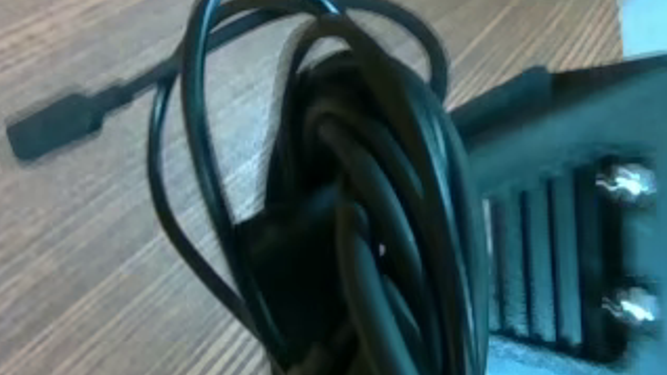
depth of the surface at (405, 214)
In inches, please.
4 inches

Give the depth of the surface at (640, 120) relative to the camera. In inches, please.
4 inches

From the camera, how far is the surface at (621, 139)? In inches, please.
4 inches

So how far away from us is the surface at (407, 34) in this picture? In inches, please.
16 inches

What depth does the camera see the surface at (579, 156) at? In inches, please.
4 inches

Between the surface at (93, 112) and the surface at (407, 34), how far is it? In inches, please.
7 inches

